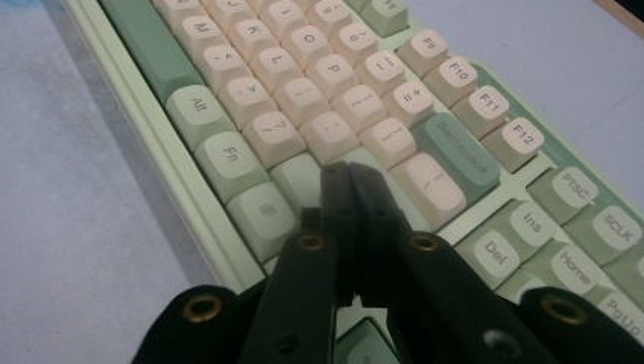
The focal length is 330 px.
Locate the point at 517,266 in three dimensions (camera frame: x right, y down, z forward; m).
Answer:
(0.066, 0.029, 0.111)

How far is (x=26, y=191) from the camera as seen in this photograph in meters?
0.12

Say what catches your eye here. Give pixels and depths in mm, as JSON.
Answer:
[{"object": "keyboard", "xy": [304, 84], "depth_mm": 130}]

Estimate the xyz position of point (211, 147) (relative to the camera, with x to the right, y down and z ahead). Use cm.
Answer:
(-3.6, -1.1, 11.0)

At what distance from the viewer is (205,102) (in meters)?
0.12

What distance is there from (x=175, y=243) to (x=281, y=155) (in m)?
0.05

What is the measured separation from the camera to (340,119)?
126 mm

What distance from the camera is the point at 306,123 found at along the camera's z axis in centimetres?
12.4

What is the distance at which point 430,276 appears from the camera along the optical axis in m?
0.06

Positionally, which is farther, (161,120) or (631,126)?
(631,126)

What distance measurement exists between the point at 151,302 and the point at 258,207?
50mm

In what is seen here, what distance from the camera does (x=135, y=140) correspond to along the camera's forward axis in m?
0.14

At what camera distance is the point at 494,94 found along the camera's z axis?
137 mm

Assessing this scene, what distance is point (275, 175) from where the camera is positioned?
0.370 feet

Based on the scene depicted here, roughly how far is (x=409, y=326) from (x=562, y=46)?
0.28 m

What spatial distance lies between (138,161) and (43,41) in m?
0.08

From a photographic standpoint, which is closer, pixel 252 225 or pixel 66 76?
pixel 252 225

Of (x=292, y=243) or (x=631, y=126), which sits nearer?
(x=292, y=243)
